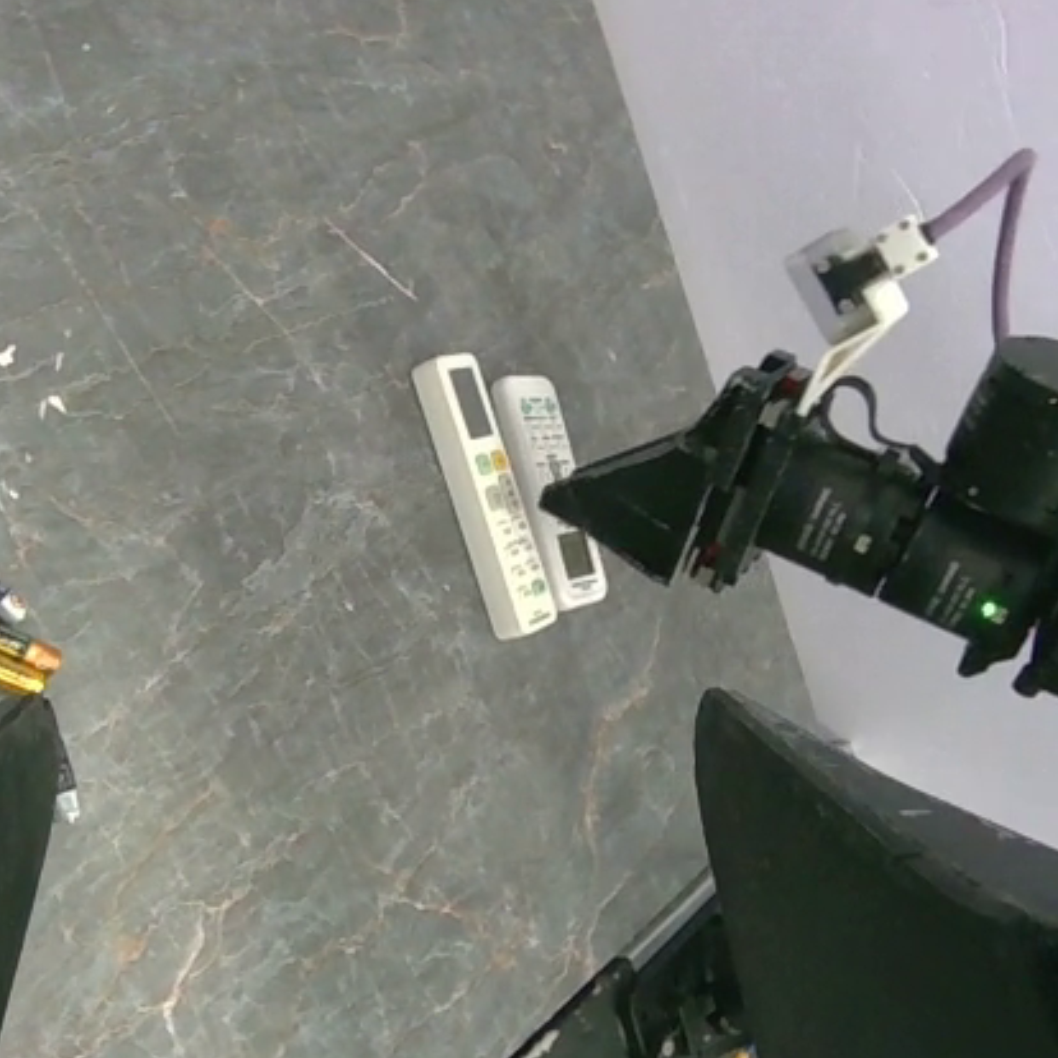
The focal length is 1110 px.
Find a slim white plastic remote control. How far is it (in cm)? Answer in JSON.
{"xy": [445, 376], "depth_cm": 56.8}
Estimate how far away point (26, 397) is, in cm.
40.3
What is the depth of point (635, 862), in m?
0.623
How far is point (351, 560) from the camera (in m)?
0.510
